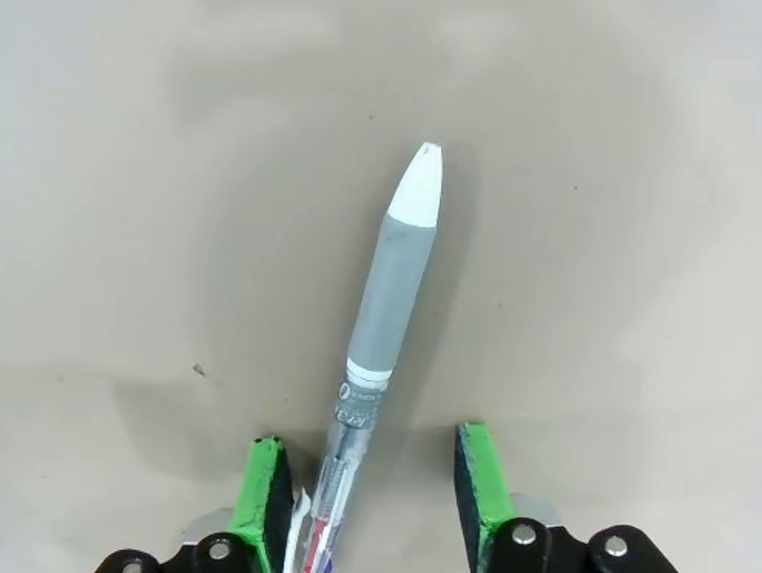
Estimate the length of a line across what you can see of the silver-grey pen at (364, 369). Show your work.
Actual span ~ 1.1 cm
Edges: (346, 364), (390, 377)
Span in the image = sqrt((390 - 346)**2 + (377 - 364)**2) = 46 px
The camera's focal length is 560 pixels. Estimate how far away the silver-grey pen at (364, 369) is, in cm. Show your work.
Depth = focal length * actual span / span in the image = 560 * 1.1 / 46 = 13.4 cm
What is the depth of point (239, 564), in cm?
9.4
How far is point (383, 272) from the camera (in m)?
0.119
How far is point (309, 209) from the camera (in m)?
0.118
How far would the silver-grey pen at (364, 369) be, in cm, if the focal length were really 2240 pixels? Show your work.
Depth = focal length * actual span / span in the image = 2240 * 1.1 / 46 = 53.6 cm
